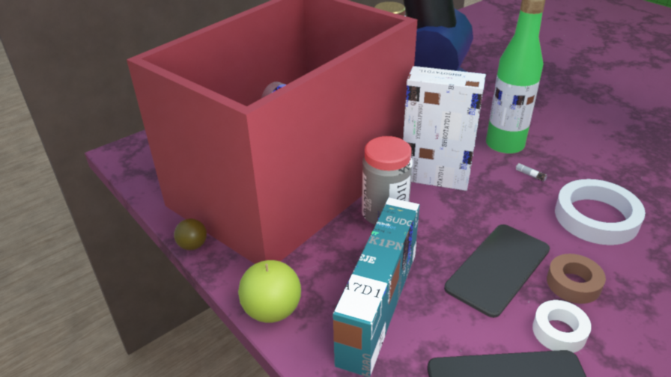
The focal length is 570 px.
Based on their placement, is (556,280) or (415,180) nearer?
(556,280)

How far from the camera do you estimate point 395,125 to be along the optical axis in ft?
2.625

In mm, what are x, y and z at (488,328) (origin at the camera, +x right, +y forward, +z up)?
(166, 622, -152)

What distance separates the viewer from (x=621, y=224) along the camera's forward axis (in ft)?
2.342

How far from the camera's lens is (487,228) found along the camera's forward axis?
0.747 meters

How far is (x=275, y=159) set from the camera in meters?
0.621

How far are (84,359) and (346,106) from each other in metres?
1.261

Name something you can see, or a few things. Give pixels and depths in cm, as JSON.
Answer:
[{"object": "box", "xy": [442, 125], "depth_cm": 75.6}, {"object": "ball", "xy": [190, 234], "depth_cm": 70.0}]

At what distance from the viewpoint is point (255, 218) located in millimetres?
646

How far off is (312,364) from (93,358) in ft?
3.954

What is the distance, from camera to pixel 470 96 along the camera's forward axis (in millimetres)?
720

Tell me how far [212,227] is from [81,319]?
45.84 inches

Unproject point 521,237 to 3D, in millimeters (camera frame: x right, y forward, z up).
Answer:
(234, 721, -62)

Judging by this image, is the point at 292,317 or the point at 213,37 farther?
the point at 213,37

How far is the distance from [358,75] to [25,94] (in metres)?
0.729

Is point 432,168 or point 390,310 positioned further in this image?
point 432,168

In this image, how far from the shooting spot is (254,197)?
2.054 ft

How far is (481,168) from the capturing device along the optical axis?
0.850 m
